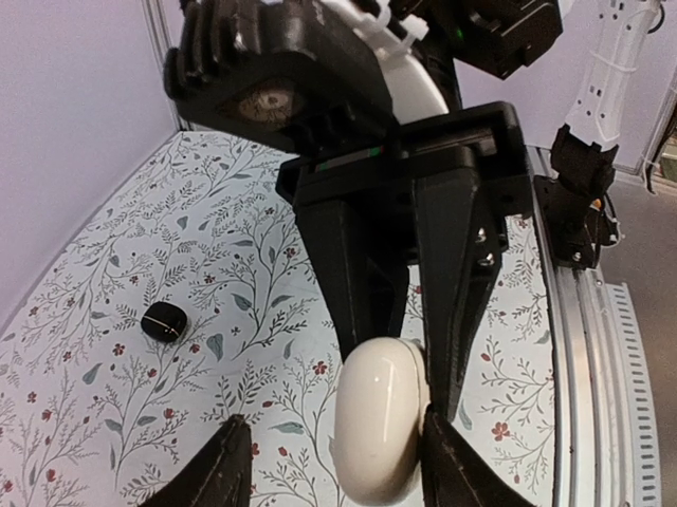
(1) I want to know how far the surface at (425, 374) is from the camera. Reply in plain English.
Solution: Close to 10.2 centimetres.
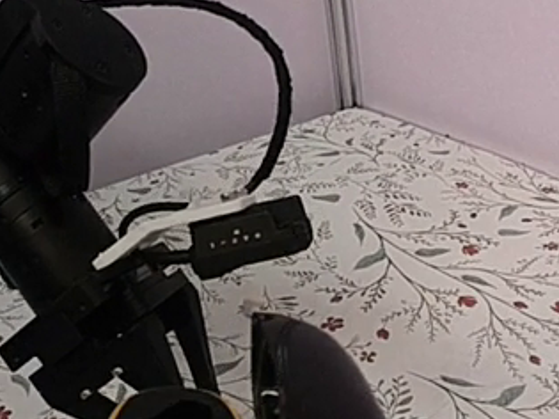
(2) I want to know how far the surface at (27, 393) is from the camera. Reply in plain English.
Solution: Close to 39.6 centimetres.
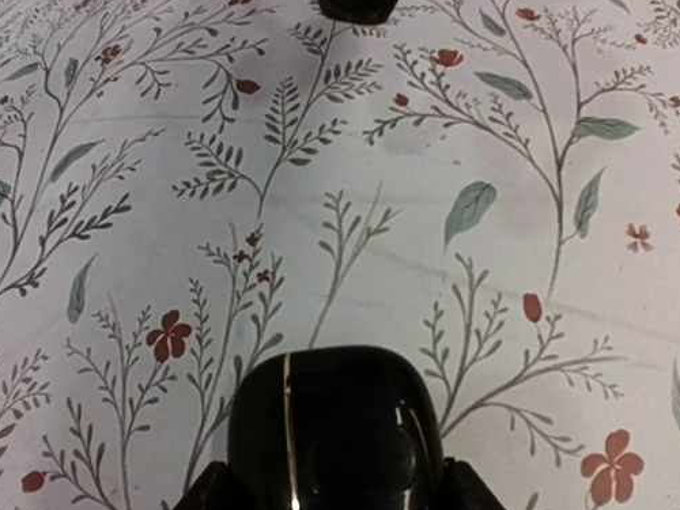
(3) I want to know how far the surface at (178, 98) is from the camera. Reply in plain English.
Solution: Close to 17.4 centimetres.
